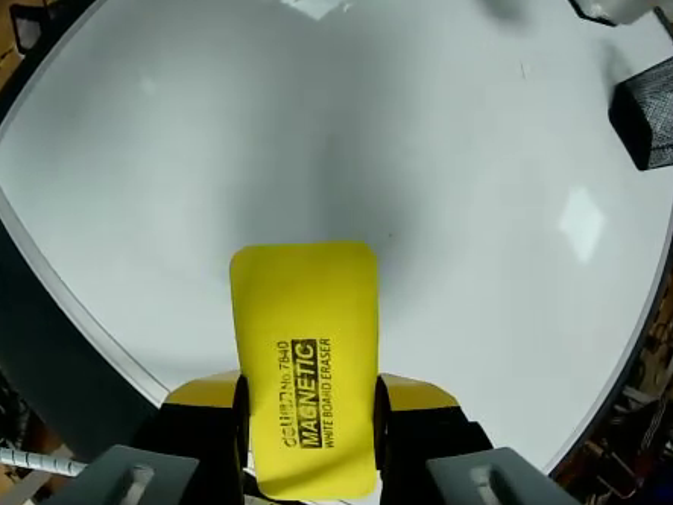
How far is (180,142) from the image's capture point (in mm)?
165

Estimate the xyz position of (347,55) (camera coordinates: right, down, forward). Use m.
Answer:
(0.009, -0.122, 0.173)

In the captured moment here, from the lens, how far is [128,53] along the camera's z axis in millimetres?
157

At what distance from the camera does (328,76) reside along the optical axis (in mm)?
172

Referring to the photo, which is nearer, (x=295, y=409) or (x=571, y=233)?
(x=295, y=409)

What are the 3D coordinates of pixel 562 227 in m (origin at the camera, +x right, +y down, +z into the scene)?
(0.166, -0.016, 0.192)

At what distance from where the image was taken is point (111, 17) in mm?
153

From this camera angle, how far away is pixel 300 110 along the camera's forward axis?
171mm

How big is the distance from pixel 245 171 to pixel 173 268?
7.0 cm

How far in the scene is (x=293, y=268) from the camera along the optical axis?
9.8cm

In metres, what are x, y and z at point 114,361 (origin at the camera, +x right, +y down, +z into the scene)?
(-0.143, 0.073, 0.164)

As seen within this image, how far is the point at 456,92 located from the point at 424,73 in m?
0.024

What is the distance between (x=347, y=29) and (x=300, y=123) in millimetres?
77

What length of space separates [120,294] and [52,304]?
6.8 cm

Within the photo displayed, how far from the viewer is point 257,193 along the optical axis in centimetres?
17.1

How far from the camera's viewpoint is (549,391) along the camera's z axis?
196 millimetres

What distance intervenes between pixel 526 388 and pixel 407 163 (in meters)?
0.184

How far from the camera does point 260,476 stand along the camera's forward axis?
3.78 inches

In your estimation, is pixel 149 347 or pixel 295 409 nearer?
pixel 295 409

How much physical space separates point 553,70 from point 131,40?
1.088 ft

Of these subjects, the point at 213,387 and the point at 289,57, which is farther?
the point at 289,57
